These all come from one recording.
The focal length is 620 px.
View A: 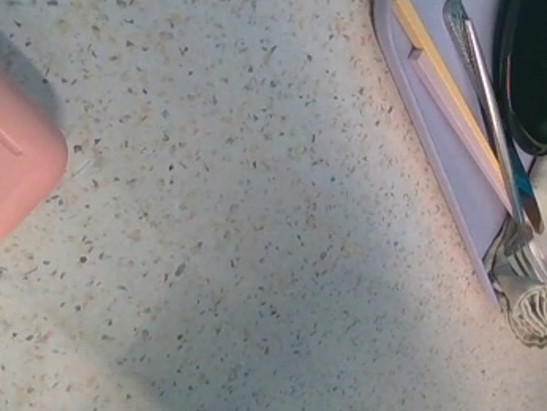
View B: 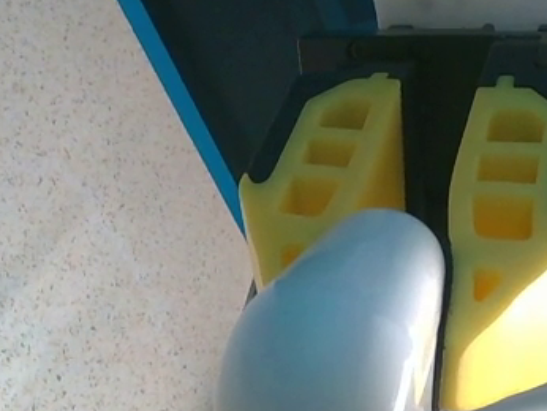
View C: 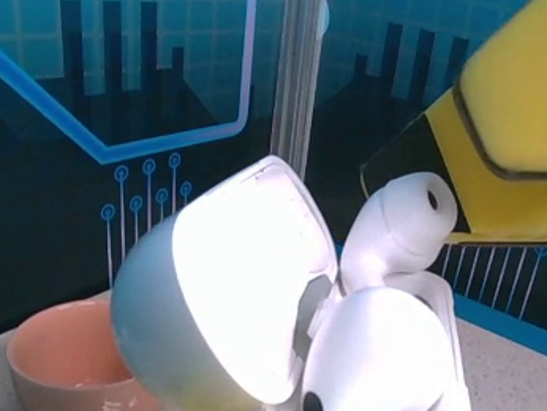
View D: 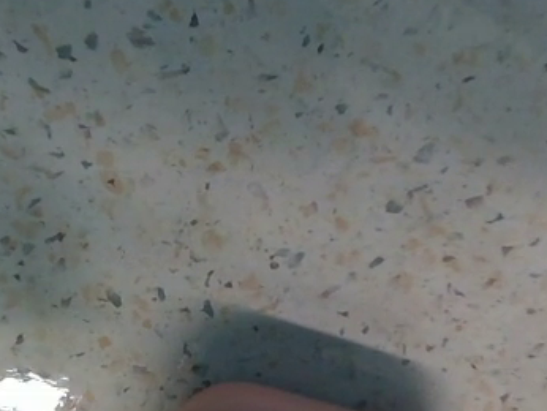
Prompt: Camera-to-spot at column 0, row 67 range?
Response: The estimated depth of the spot at column 0, row 67 from the camera is 10.9 cm.

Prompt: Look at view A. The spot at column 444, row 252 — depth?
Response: Looking through the camera, the spot at column 444, row 252 is about 39.4 cm away.

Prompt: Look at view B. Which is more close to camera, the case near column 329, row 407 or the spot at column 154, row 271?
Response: Between the case near column 329, row 407 and the spot at column 154, row 271, the one closer to the camera is the case near column 329, row 407.

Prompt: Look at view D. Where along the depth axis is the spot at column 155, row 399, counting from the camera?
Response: As far as I can tell, the spot at column 155, row 399 is 12.3 cm from the camera.

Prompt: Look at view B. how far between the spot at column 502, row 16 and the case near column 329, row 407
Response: The distance separating the spot at column 502, row 16 and the case near column 329, row 407 is roughly 12.6 cm.

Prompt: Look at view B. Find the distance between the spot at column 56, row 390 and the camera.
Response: The depth of the spot at column 56, row 390 is 39.7 cm.

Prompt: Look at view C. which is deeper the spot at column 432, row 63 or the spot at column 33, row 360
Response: Of the spot at column 432, row 63 and the spot at column 33, row 360, the more distant from the viewpoint is the spot at column 432, row 63.

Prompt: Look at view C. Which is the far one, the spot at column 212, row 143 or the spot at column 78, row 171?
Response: Of the pair the spot at column 212, row 143 and the spot at column 78, row 171, the one farther out is the spot at column 212, row 143.

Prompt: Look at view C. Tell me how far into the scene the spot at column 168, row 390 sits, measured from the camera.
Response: The depth of the spot at column 168, row 390 is 7.2 cm.

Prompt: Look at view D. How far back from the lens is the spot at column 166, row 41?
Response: The camera's distance to the spot at column 166, row 41 comes out to 10.9 cm.

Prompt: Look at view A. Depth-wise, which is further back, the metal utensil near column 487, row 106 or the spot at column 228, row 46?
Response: Between the metal utensil near column 487, row 106 and the spot at column 228, row 46, the object deeper in the scene is the metal utensil near column 487, row 106.

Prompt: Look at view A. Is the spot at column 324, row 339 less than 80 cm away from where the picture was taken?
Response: yes

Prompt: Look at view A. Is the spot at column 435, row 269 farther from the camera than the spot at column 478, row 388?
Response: no

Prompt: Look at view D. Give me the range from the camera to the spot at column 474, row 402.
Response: The camera's distance to the spot at column 474, row 402 comes out to 12.6 cm.

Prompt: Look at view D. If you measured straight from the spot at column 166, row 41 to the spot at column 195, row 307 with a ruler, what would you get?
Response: The spot at column 195, row 307 lies at a distance from the spot at column 166, row 41 of about 4.8 cm.

